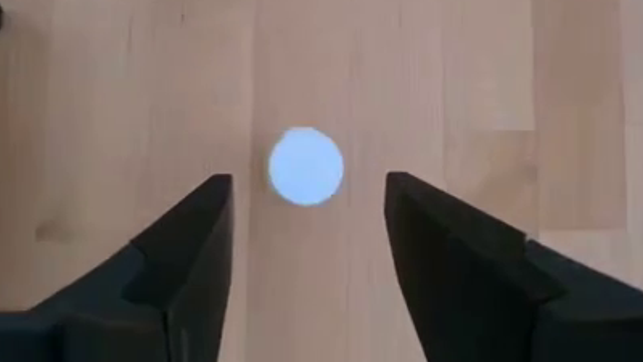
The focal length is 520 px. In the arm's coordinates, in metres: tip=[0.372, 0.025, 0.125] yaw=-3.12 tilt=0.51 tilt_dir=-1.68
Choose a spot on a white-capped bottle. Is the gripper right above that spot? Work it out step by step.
White-capped bottle: pixel (307, 169)
Where the gripper would land: (277, 191)
Error right in the image ≈ 0.010 m
Error up in the image ≈ 0.008 m
Image right, in the arm's axes = (cos(yaw), sin(yaw)) = (cos(-3.12), sin(-3.12)) = (-1.000, -0.022)
Image up, in the arm's axes = (-sin(yaw), cos(yaw)) = (0.022, -1.000)
Move = error right * image right + error up * image up = 0.010 * (-1.000, -0.022) + 0.008 * (0.022, -1.000) = (-0.010, -0.008) m
New position = tip + move = (0.372, 0.025) + (-0.010, -0.008) = (0.362, 0.017) m
Distance to move = sqrt((-0.010)^2 + (-0.008)^2) = 0.013 m
Lined up (within 0.02 m)? 0.013 < 0.02, so yes
